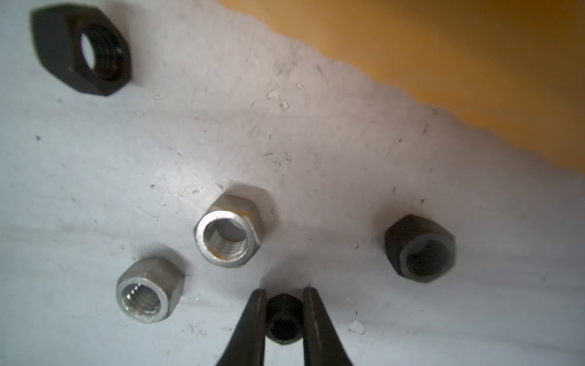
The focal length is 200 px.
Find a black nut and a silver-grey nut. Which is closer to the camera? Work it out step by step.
Black nut: at (415, 240), depth ≈ 7.2 cm
Silver-grey nut: at (149, 288), depth ≈ 9.3 cm
Depths: 7.2 < 9.3
Closer: black nut
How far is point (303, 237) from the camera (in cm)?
8.7
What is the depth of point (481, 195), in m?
0.077
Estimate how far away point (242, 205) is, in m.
0.079
